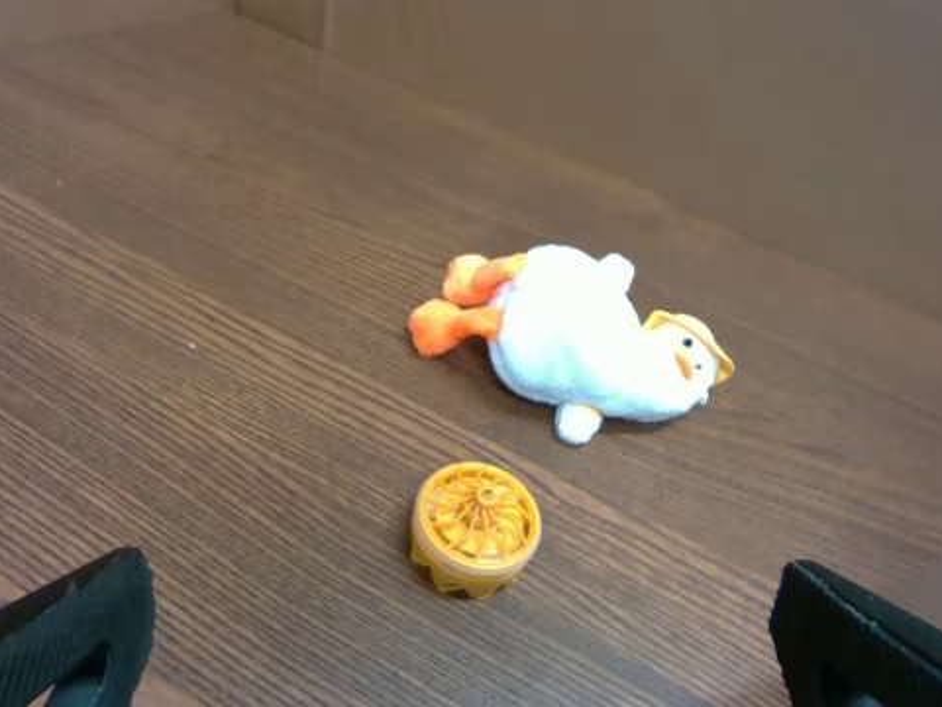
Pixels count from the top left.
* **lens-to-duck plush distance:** 31.0 cm
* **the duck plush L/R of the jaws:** Right
